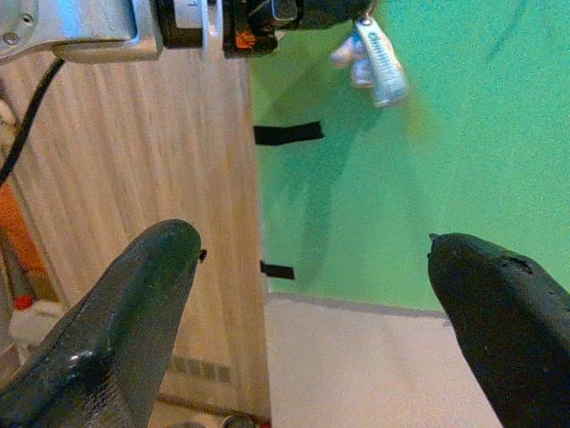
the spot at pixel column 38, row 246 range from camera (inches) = 31.5
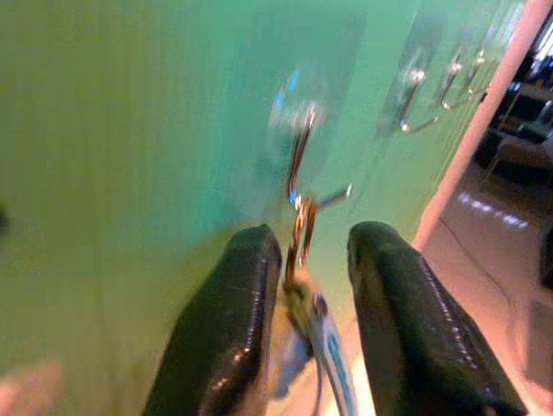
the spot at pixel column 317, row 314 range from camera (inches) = 4.1
